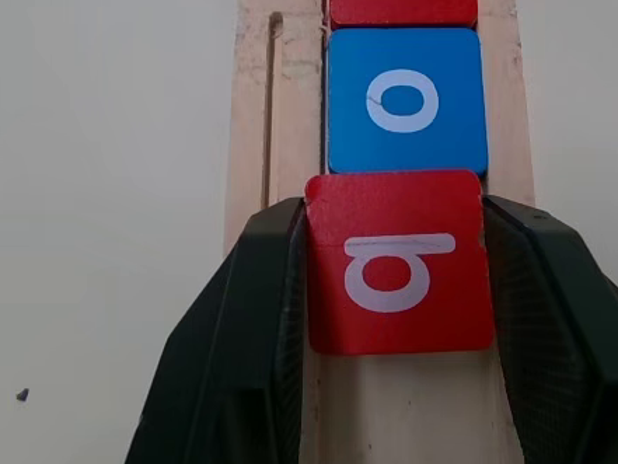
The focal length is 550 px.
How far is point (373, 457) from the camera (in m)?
0.100
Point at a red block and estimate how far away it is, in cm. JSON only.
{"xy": [397, 283], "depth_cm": 9.6}
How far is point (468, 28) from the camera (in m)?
0.118
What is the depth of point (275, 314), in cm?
6.6
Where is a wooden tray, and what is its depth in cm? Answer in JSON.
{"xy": [397, 426], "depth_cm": 10.1}
